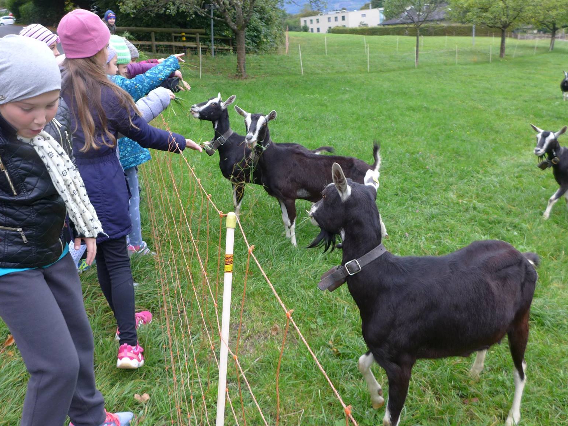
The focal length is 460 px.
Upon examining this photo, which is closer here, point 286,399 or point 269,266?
point 286,399

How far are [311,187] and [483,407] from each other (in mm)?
2841

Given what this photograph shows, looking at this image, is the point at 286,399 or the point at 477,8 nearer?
the point at 286,399

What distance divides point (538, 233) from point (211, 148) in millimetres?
4056

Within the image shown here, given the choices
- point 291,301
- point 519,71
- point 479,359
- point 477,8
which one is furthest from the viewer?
point 477,8

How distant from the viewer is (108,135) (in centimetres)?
267

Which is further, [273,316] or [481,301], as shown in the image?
[273,316]

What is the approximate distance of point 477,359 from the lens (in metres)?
3.35

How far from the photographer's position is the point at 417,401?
317cm

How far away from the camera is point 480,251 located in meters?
3.04

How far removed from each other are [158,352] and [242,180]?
8.95ft

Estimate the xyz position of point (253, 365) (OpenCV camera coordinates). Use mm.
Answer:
(-221, 1094, 3296)

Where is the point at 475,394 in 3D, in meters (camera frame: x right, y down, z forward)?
(1.31, 1.25, 3.30)

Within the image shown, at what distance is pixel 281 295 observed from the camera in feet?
13.8

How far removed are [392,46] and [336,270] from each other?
3169 cm

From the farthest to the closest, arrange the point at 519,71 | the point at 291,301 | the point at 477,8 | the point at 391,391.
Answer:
the point at 477,8, the point at 519,71, the point at 291,301, the point at 391,391

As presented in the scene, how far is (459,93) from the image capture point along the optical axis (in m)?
16.5

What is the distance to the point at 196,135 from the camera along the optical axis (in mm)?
8120

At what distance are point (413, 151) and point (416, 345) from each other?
21.5 ft

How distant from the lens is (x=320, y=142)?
861 centimetres

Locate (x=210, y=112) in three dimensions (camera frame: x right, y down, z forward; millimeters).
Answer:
(-893, -1227, 5568)

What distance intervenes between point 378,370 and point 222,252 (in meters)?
1.96

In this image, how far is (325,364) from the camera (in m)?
3.43
